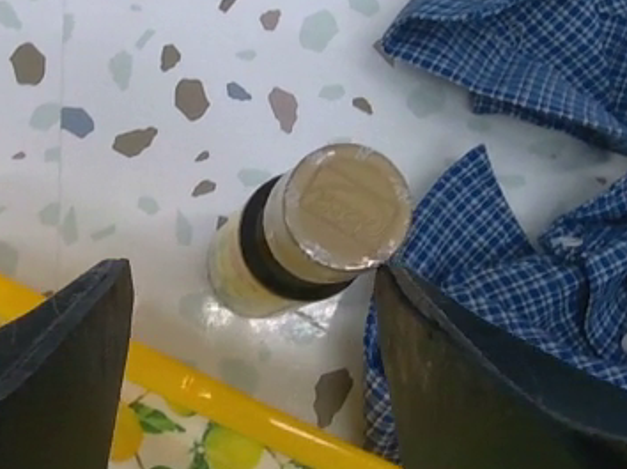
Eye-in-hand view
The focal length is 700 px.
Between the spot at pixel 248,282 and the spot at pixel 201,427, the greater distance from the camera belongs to the spot at pixel 201,427.
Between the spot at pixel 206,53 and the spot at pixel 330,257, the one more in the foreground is the spot at pixel 330,257.
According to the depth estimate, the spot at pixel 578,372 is 9.2 cm from the camera.
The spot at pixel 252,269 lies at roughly 19.0 cm from the camera.
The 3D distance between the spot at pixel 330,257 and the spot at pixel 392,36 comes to 17.5 cm.
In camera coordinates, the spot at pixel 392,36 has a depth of 29.5 cm.
